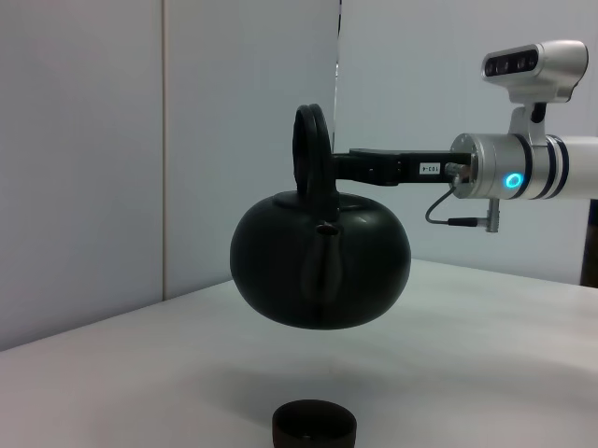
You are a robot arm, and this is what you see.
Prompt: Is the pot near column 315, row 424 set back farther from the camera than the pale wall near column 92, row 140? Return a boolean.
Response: False

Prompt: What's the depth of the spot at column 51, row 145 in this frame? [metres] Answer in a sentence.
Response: The spot at column 51, row 145 is at a depth of 0.522 metres.

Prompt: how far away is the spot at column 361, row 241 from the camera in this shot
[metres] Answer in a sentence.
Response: The image puts the spot at column 361, row 241 at a depth of 0.356 metres.

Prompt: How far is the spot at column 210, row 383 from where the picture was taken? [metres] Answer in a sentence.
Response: The z-distance from the camera to the spot at column 210, row 383 is 0.457 metres.

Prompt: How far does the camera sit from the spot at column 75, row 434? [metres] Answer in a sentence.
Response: The depth of the spot at column 75, row 434 is 0.377 metres.

